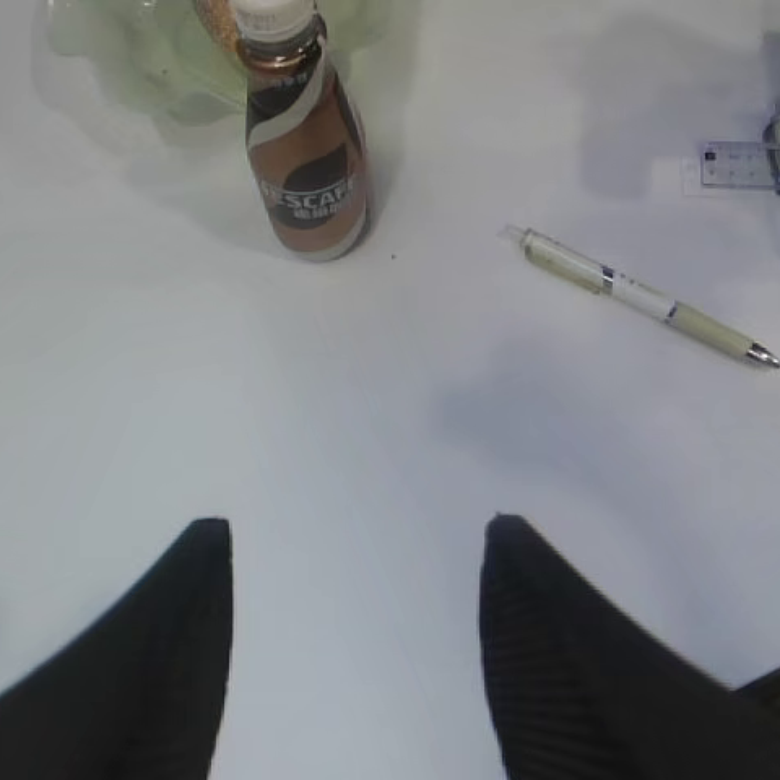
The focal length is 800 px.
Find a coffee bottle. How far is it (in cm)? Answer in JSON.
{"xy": [304, 138], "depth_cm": 35.3}
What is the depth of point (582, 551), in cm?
36.6
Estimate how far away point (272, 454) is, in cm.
40.2
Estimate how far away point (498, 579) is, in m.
0.108
